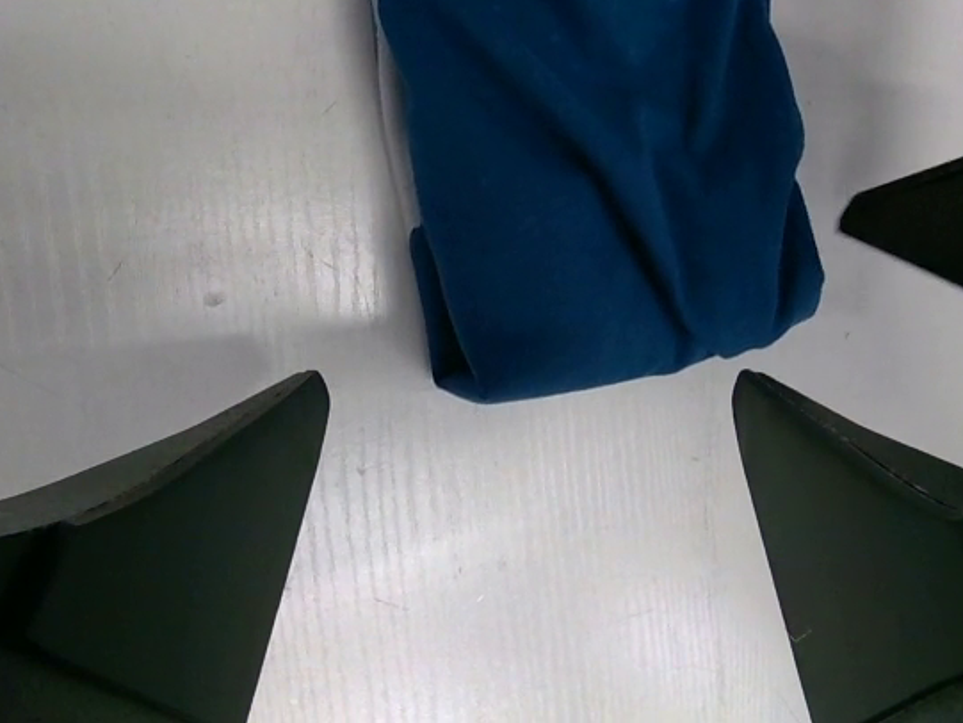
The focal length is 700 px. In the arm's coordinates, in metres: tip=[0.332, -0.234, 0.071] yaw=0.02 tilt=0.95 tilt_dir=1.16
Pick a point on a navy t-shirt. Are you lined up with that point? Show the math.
Navy t-shirt: pixel (593, 138)
Where the gripper would land if lowered vertically: (426, 360)
Offset right in the picture ≈ 0.035 m
Offset up in the picture ≈ 0.060 m
Picture right, in the arm's axes = (cos(yaw), sin(yaw)) = (cos(0.02), sin(0.02)) = (1.000, 0.020)
Picture up, in the arm's axes = (-sin(yaw), cos(yaw)) = (-0.020, 1.000)
Move = offset right × picture right + offset up × picture up = 0.035 × (1.000, 0.020) + 0.060 × (-0.020, 1.000) = (0.034, 0.061) m
Goal = tip + move = (0.332, -0.234) + (0.034, 0.061) = (0.366, -0.173) m
Distance to move = √(0.034² + 0.061²) = 0.070 m
Lined up (within 0.02 m)? 0.070 ≥ 0.02, so no
